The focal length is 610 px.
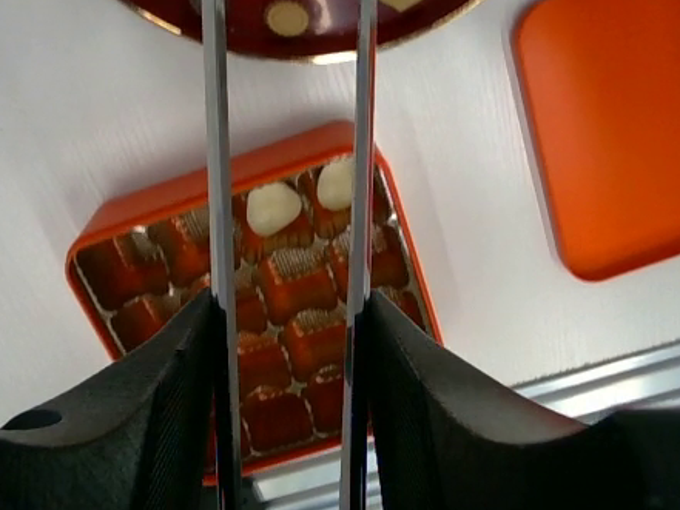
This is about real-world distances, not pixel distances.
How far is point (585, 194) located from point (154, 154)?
10.53 inches

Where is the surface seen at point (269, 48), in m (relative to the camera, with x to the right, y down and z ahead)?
(-0.037, -0.108, 0.311)

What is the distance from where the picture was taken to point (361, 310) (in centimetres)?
13.8

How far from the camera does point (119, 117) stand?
1.115 ft

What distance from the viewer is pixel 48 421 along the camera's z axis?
0.070 metres

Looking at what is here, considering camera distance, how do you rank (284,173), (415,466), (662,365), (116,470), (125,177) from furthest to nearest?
1. (662,365)
2. (125,177)
3. (284,173)
4. (415,466)
5. (116,470)

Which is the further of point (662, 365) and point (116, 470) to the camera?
point (662, 365)

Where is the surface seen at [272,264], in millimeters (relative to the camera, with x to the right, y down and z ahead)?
(-41, 5, 363)

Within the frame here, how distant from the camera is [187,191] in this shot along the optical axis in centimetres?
32.2

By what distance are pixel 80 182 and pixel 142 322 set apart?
0.092 metres

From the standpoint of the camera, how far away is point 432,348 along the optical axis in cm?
10.6

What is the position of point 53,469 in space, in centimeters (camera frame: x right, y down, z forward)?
(-2.2, 1.7, 4.6)

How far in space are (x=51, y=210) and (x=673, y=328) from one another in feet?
1.404

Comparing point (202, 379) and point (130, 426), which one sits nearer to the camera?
point (130, 426)

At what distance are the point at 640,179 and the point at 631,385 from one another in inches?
6.46

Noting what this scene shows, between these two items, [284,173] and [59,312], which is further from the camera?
[59,312]

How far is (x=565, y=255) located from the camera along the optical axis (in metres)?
0.404

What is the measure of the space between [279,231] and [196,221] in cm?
4.9

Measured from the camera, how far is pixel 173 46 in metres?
0.326

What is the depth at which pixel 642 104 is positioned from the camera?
0.367 metres

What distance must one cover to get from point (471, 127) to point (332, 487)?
0.294 meters

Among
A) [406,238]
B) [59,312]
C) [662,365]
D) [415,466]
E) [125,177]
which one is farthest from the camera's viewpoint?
[662,365]

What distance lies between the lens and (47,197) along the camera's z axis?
0.355 meters
